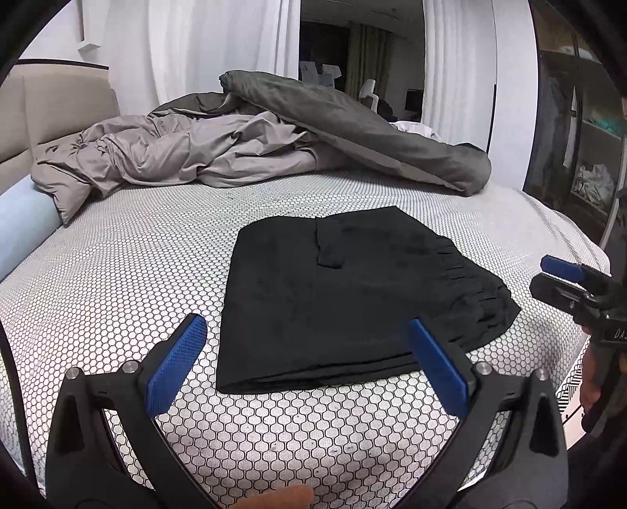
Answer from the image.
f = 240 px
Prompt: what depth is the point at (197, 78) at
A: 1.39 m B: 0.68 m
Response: A

